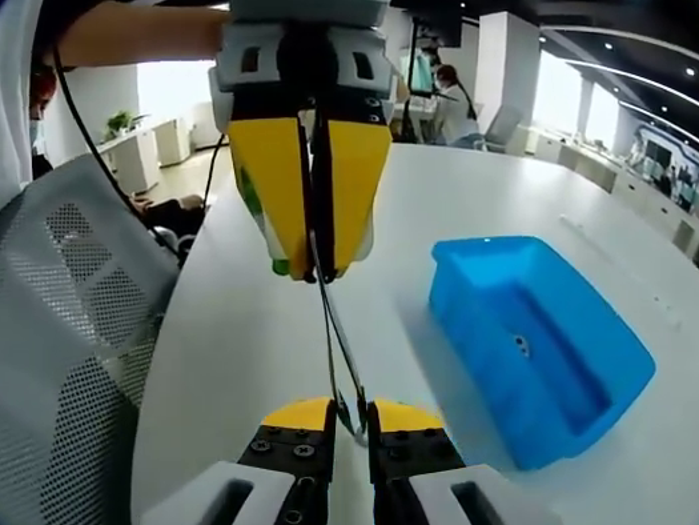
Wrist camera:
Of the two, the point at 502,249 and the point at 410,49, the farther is the point at 410,49.
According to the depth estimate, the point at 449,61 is 3203mm from the camera.
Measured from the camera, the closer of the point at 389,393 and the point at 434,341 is the point at 389,393.
